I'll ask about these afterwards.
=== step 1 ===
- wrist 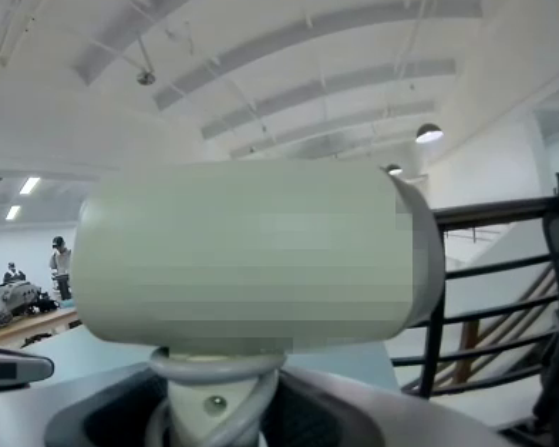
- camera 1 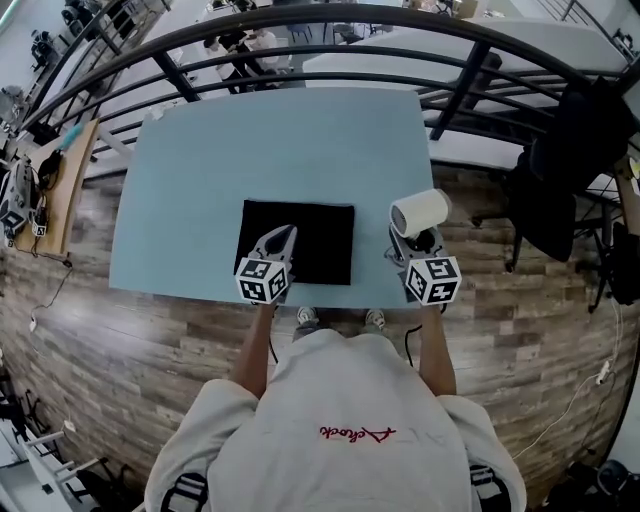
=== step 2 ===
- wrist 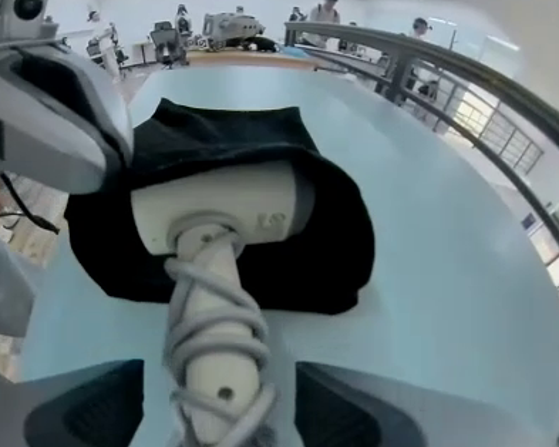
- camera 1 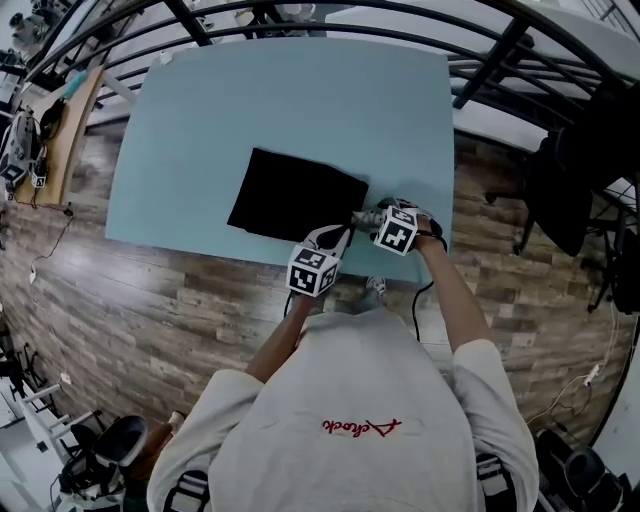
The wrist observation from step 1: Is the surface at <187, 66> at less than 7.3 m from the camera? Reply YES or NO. YES
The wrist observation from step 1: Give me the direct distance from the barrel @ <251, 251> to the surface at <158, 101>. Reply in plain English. The vector from the barrel @ <251, 251> to the surface at <158, 101> has a length of 4.7 m.
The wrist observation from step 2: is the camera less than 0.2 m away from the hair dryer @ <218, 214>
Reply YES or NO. YES
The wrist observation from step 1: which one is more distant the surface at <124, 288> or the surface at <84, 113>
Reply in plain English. Of the surface at <124, 288> and the surface at <84, 113>, the one with the larger depth is the surface at <84, 113>.
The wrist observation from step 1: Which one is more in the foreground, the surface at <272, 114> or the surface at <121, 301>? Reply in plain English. Of the surface at <121, 301> and the surface at <272, 114>, the one nearer the lens is the surface at <121, 301>.
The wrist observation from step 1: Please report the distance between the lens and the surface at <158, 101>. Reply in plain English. The surface at <158, 101> is at a depth of 3.4 m.
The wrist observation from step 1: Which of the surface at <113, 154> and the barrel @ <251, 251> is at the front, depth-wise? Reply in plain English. Of the surface at <113, 154> and the barrel @ <251, 251>, the camera is closer to the barrel @ <251, 251>.
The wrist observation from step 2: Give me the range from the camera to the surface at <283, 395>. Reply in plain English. Seen from the camera, the surface at <283, 395> lies at a depth of 0.1 m.
